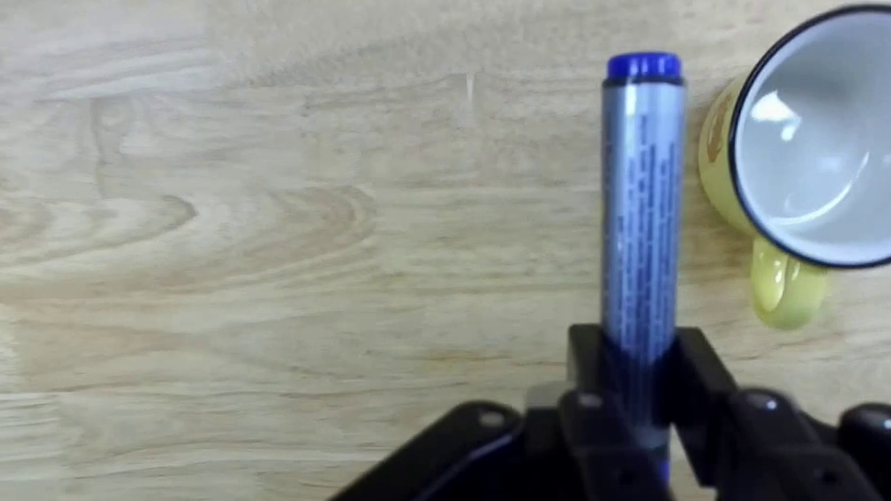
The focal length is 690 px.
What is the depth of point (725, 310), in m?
0.36
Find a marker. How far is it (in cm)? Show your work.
Location: (644, 84)
Edge pixels: (601, 263), (677, 264)
Span in the image = sqrt((677 - 601)^2 + (264 - 263)^2) = 76 px
Actual span ≈ 1.7 cm
Depth = focal length * actual span / span in the image = 690 * 1.7 / 76 = 15.4 cm
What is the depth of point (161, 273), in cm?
36.7
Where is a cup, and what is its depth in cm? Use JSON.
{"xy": [849, 131], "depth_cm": 32.5}
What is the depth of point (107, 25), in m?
0.35
